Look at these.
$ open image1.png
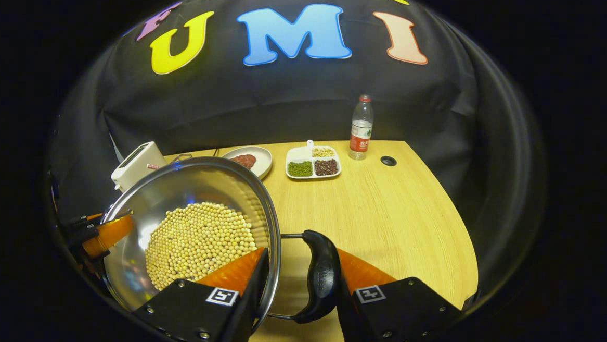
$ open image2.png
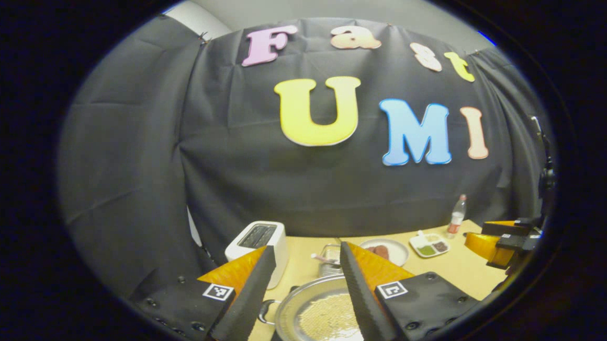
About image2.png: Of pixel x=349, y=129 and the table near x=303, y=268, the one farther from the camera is pixel x=349, y=129.
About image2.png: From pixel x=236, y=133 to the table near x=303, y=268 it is 0.671m.
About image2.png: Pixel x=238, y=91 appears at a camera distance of 0.648m.
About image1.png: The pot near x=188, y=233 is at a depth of 0.165m.
